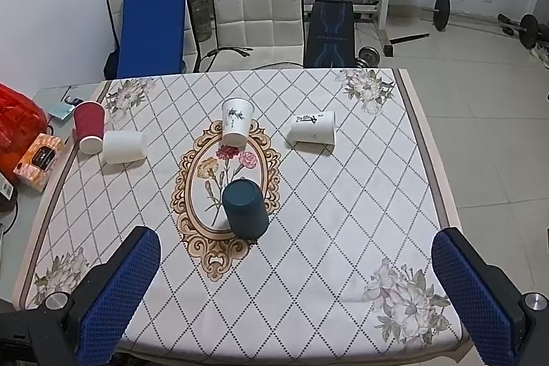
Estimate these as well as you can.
Operator: If the plain white cup at (124, 146) were pushed sideways toward the image's nearest edge, would it go right or left?
Robot: left
Operator: With x increasing to the right across the image, is the x-coordinate of the dark teal cup at (245, 207) greater than that of the plain white cup at (124, 146)?
Robot: yes
Operator: Would a hand coming straight in from the left edge of the frame pass the red cup at (88, 127)'s horizontal position before reaching the dark teal cup at (245, 207)'s?
Robot: yes
Operator: Drag the red cup at (88, 127) horizontally toward the nearest side edge of the frame. Which of its sides is at the back, left or right?
Robot: right
